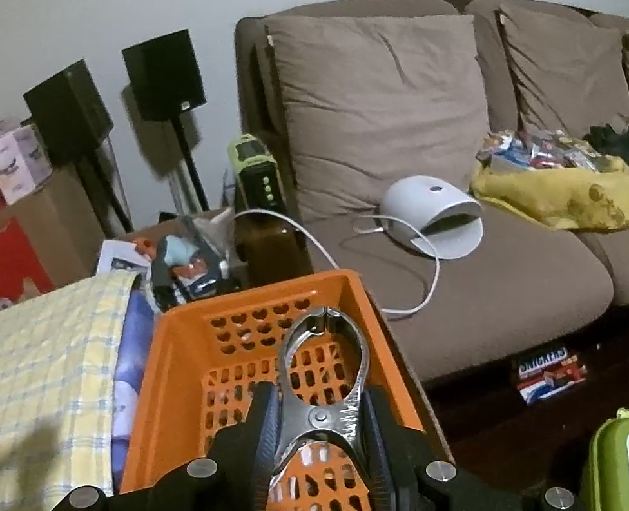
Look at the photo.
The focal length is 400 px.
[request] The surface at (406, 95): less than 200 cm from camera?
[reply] Yes.
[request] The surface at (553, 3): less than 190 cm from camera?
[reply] Yes.
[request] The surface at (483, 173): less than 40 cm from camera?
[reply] No.
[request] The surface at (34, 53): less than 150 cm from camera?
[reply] Yes.
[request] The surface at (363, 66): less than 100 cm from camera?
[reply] Yes.
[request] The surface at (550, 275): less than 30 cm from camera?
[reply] No.
